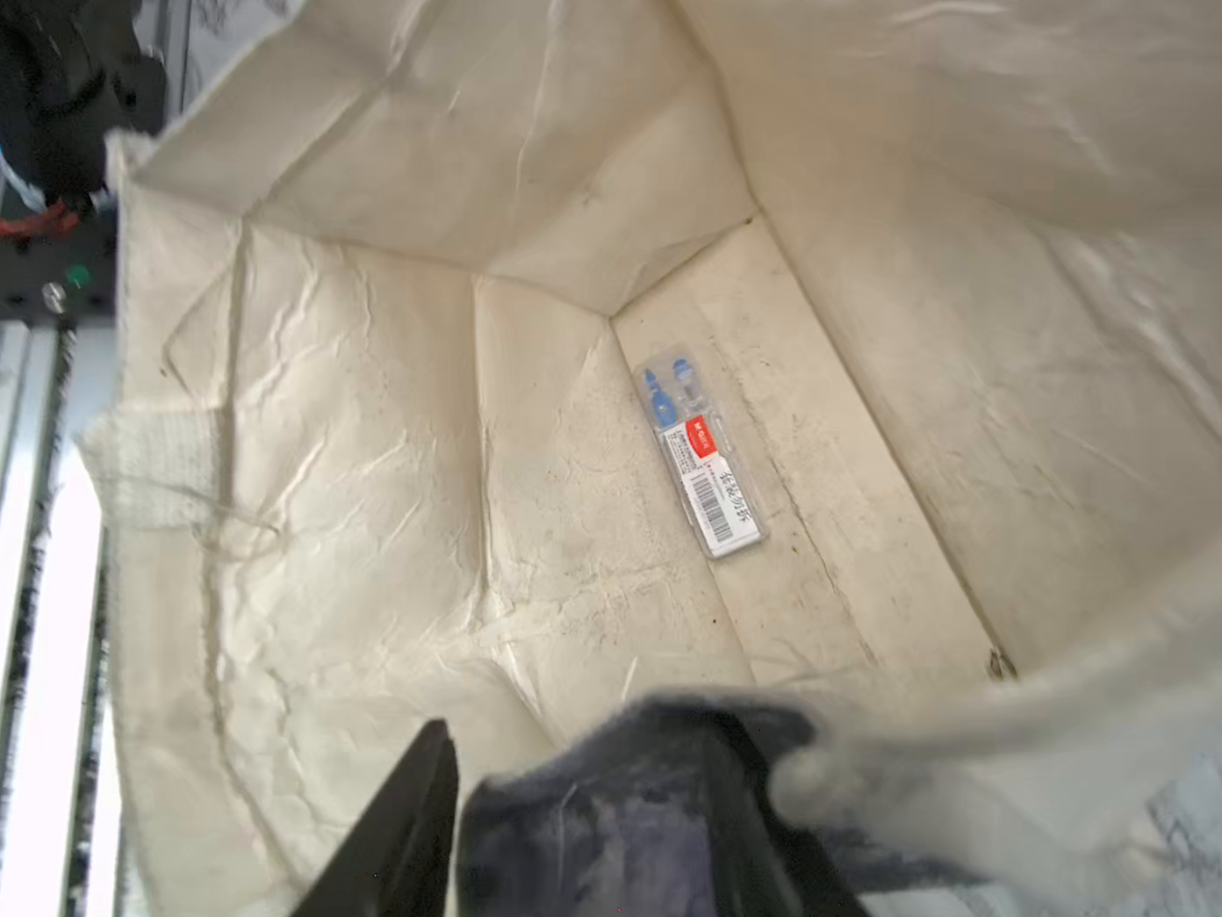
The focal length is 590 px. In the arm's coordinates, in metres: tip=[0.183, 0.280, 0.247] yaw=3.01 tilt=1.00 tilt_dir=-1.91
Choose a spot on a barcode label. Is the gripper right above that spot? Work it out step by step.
Barcode label: pixel (704, 492)
Spot straight below the gripper: (588, 761)
Error right in the picture ≈ 0.129 m
Error up in the picture ≈ 0.133 m
Picture right, in the arm's axes = (cos(yaw), sin(yaw)) = (cos(3.01), sin(3.01)) = (-0.991, 0.131)
Picture up, in the arm's axes = (-sin(yaw), cos(yaw)) = (-0.131, -0.991)
Move = error right × picture right + error up × picture up = 0.129 × (-0.991, 0.131) + 0.133 × (-0.131, -0.991) = (-0.145, -0.115) m
Target = tip + move = (0.183, 0.280) + (-0.145, -0.115) = (0.038, 0.165) m
Length of the move = √((-0.145)² + (-0.115)²) = 0.185 m
Lined up (within 0.02 m)? 0.185 ≥ 0.02, so no
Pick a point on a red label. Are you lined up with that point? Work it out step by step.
Red label: pixel (699, 433)
Spot straight below the gripper: (588, 761)
Error right in the picture ≈ 0.124 m
Error up in the picture ≈ 0.164 m
Picture right, in the arm's axes = (cos(yaw), sin(yaw)) = (cos(3.01), sin(3.01)) = (-0.991, 0.131)
Picture up, in the arm's axes = (-sin(yaw), cos(yaw)) = (-0.131, -0.991)
Move = error right × picture right + error up × picture up = 0.124 × (-0.991, 0.131) + 0.164 × (-0.131, -0.991) = (-0.144, -0.146) m
Target = tip + move = (0.183, 0.280) + (-0.144, -0.146) = (0.039, 0.134) m
Length of the move = √((-0.144)² + (-0.146)²) = 0.205 m
Lined up (within 0.02 m)? 0.205 ≥ 0.02, so no
